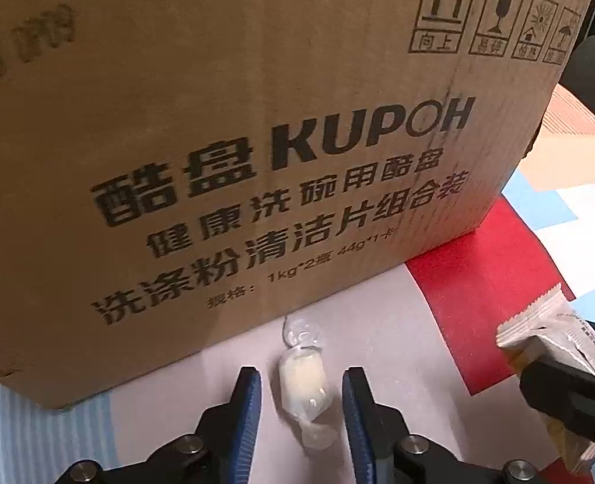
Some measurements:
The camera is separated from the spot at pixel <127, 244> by 8 centimeters.
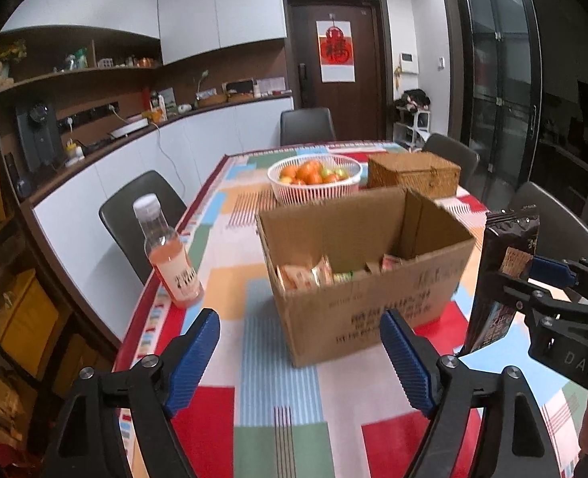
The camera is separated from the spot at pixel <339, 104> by 219 centimeters.
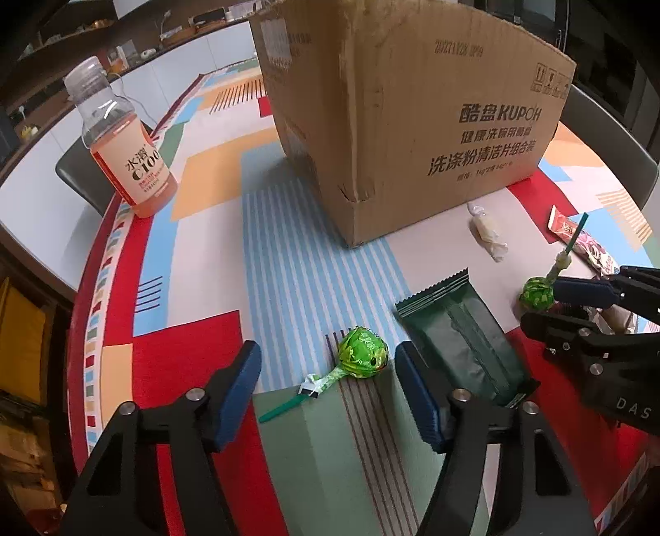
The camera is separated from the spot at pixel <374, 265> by 16 centimeters.
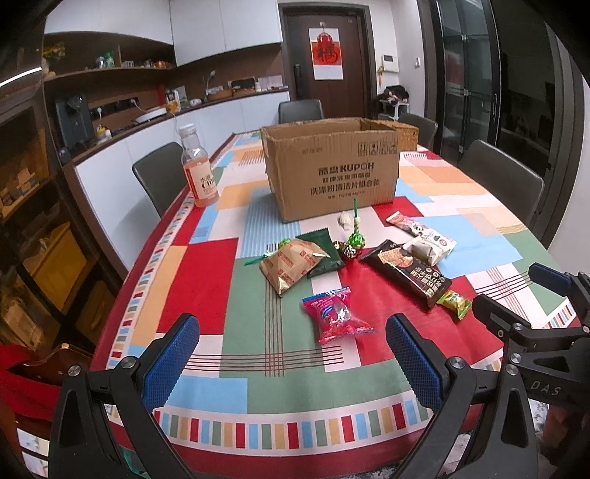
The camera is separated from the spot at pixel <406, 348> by 8 centimeters.
